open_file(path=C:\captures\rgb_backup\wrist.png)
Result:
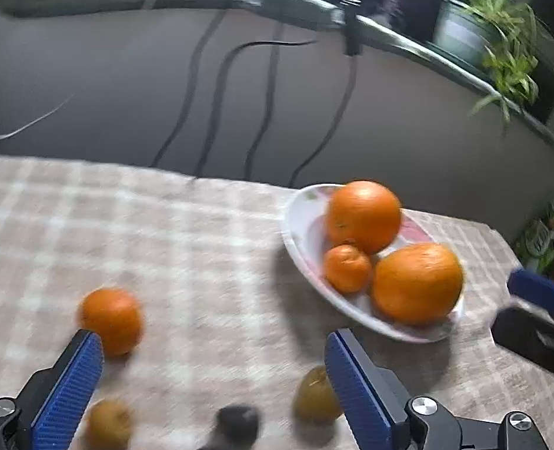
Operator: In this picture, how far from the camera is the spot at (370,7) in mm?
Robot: 1050
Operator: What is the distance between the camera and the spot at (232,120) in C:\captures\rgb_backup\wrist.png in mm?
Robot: 470
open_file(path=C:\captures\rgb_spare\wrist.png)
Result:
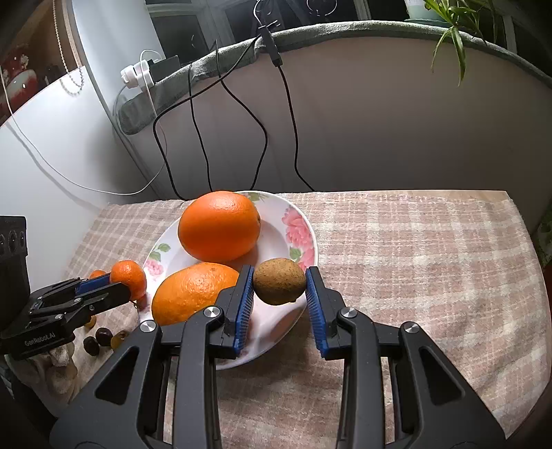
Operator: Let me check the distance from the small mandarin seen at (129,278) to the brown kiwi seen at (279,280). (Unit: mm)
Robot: 132
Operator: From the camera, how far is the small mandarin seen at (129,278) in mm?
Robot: 142
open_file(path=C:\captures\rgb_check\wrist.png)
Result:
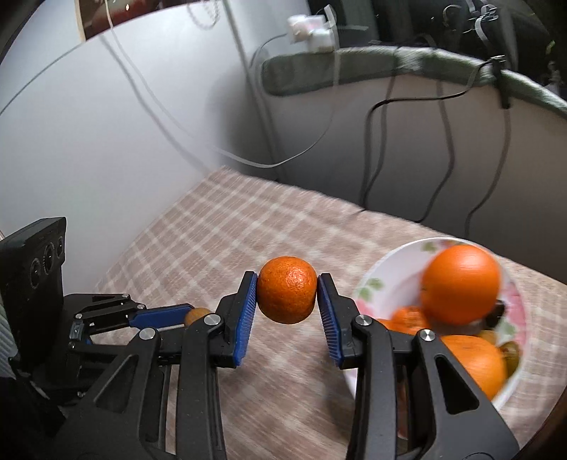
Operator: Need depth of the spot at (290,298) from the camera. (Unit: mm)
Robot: 106
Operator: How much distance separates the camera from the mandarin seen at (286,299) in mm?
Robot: 106
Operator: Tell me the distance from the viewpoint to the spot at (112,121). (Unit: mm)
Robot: 254
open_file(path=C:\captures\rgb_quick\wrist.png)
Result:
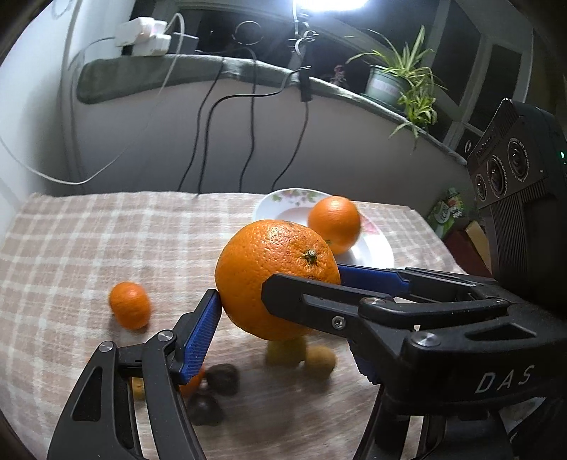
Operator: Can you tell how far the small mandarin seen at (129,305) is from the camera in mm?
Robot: 124
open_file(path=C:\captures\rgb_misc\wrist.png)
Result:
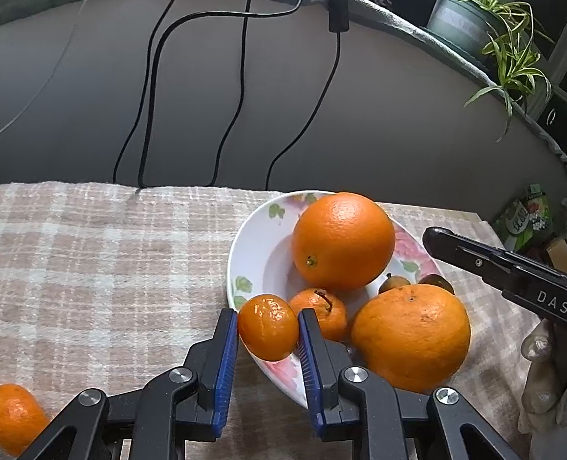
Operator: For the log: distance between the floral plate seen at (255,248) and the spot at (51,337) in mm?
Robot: 138
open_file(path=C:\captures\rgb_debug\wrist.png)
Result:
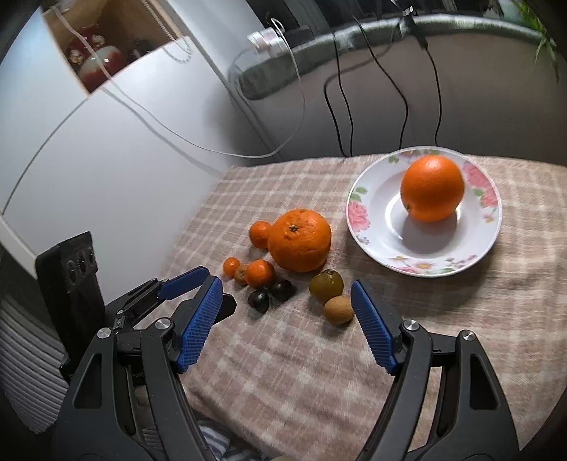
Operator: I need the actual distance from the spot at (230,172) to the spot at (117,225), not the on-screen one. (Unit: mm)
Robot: 305
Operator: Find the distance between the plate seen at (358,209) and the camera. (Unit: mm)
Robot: 237
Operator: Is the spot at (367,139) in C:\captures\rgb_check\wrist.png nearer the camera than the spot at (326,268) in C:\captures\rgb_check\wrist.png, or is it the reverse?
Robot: spot at (326,268) in C:\captures\rgb_check\wrist.png
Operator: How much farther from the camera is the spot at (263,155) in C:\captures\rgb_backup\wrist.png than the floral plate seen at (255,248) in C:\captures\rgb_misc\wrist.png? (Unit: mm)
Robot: 326
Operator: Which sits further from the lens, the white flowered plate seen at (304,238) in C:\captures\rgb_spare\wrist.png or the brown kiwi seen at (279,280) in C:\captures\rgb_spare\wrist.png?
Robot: white flowered plate
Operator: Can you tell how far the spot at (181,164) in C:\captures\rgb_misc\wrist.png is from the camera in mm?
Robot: 384
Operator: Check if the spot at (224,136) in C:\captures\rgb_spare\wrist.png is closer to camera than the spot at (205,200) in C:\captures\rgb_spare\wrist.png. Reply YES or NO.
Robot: NO
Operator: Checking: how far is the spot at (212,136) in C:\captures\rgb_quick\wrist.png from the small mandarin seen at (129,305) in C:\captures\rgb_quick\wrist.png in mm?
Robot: 346
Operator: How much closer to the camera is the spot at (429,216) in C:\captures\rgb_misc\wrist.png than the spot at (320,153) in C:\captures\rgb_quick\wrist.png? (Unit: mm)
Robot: 116
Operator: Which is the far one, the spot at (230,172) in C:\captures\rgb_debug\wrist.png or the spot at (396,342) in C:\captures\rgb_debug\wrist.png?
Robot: spot at (230,172) in C:\captures\rgb_debug\wrist.png
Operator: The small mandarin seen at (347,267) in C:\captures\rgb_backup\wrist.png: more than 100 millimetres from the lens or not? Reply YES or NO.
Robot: YES
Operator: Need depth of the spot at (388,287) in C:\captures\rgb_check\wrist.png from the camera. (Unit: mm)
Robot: 167
